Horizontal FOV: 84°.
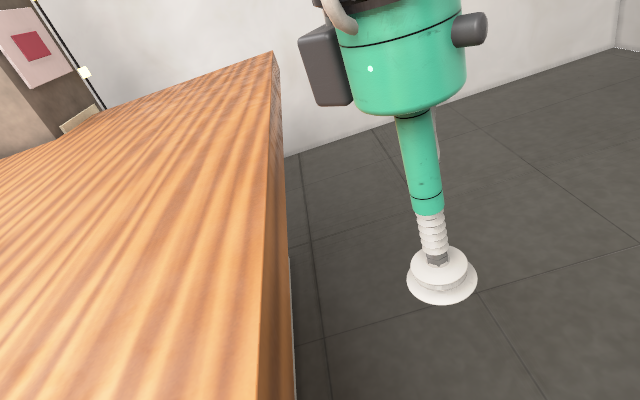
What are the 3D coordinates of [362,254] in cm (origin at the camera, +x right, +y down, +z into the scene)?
(20.0, 25.6, 168.5)

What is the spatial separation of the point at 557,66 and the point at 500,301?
230.1 centimetres

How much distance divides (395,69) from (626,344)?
1.330 metres

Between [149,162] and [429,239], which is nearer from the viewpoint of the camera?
[429,239]

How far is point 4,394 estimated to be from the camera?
1.004 feet

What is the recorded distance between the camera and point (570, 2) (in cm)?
249.0

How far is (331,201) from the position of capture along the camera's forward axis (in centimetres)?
213.8

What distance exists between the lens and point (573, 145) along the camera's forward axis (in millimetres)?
1872

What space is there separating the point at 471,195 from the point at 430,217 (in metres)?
1.736

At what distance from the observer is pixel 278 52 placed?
246.0 centimetres

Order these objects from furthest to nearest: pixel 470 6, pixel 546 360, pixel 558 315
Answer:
1. pixel 470 6
2. pixel 558 315
3. pixel 546 360

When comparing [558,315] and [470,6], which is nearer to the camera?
[558,315]

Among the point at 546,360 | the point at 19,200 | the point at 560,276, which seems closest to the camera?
the point at 19,200

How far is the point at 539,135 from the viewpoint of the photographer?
6.696ft

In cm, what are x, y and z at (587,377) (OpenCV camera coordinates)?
(74.8, 49.6, 100.3)

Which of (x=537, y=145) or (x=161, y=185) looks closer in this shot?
(x=161, y=185)

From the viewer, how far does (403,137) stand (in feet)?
0.582

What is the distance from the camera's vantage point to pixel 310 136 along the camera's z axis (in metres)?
2.798

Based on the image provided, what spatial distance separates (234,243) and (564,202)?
1653 mm

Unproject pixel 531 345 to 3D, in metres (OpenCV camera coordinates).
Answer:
(0.659, 0.454, 1.119)

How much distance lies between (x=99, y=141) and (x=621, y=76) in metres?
2.932

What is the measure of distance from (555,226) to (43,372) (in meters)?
1.674

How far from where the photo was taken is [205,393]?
0.812 feet
